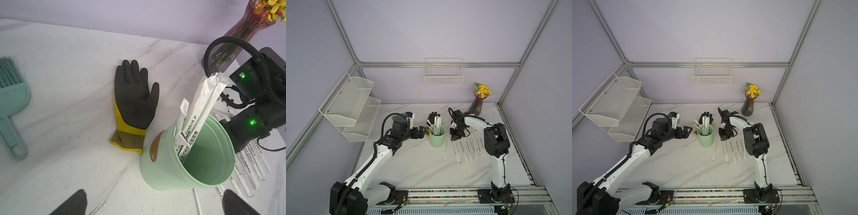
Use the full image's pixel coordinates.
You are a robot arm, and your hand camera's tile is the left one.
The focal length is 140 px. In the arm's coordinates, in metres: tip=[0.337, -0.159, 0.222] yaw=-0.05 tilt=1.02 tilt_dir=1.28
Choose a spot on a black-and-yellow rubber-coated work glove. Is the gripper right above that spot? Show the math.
Black-and-yellow rubber-coated work glove: pixel (135, 95)
Spot straight below the gripper: (116, 199)
Error right in the picture ≈ 0.014 m
Error up in the picture ≈ 0.218 m
Picture right, in the arm's axes = (cos(yaw), sin(yaw)) = (cos(-0.05), sin(-0.05)) = (0.999, -0.050)
Picture up, in the arm's axes = (-sin(yaw), cos(yaw)) = (0.050, 0.999)
Move = error right × picture right + error up × picture up = 0.014 × (0.999, -0.050) + 0.218 × (0.050, 0.999) = (0.025, 0.217) m
Goal = tip + move = (0.337, -0.159) + (0.025, 0.217) = (0.362, 0.058) m
Length of the move = √(0.025² + 0.217²) = 0.218 m
Lined up (within 0.02 m)? 0.218 ≥ 0.02, so no
